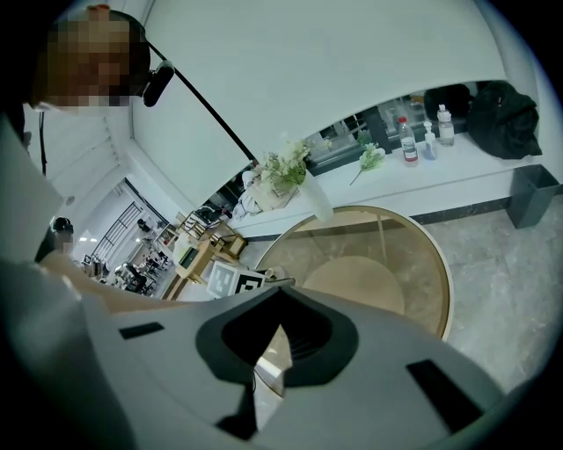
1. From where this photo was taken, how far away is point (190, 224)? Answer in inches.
~53.3 inches
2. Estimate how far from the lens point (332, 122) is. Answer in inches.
~23.3 inches
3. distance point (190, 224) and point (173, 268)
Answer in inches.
~100.1 inches
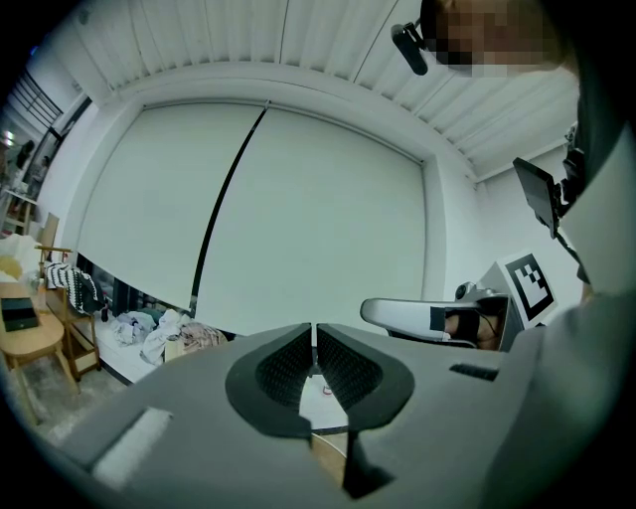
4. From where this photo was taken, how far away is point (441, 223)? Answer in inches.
~44.8 inches
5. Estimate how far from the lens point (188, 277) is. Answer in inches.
~31.4 inches
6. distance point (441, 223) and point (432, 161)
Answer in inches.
~29.8 inches
